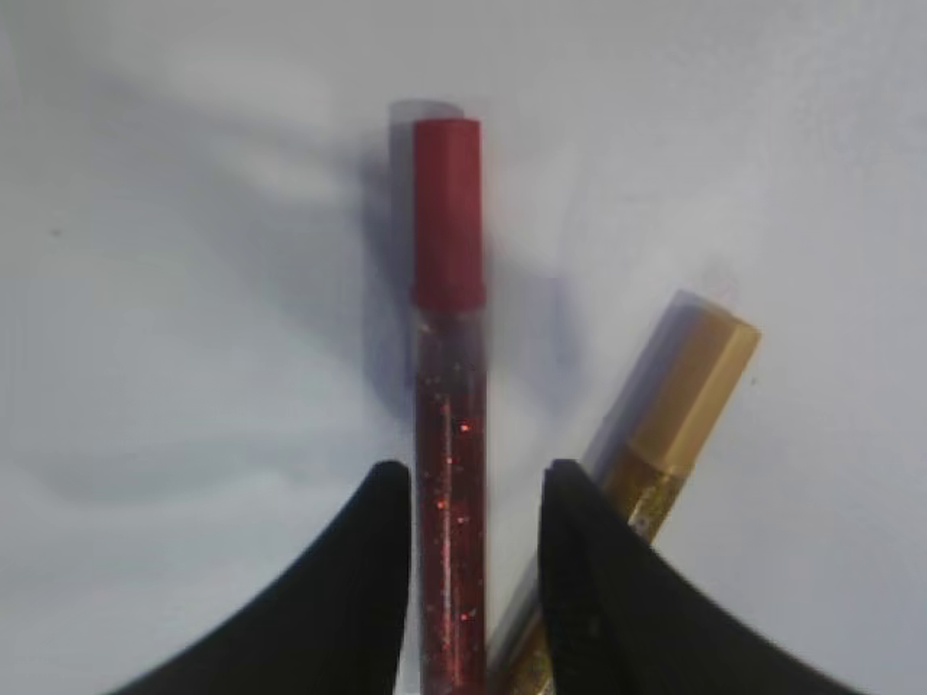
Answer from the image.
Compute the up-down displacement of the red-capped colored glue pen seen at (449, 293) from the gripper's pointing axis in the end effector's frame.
1.4 inches up

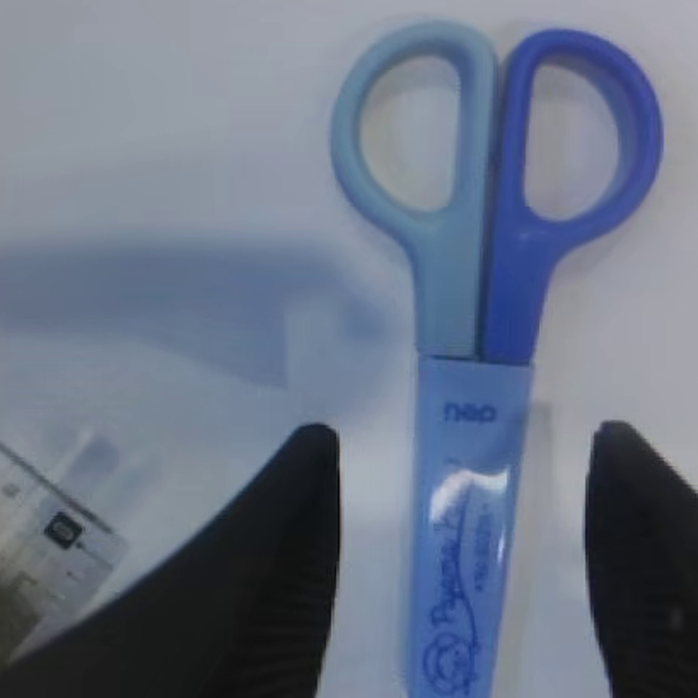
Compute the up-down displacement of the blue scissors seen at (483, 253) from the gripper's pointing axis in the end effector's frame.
1.1 inches up

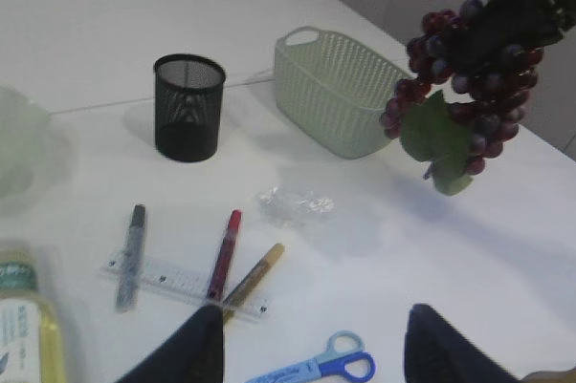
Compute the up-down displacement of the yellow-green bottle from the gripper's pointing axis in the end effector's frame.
5.4 inches down

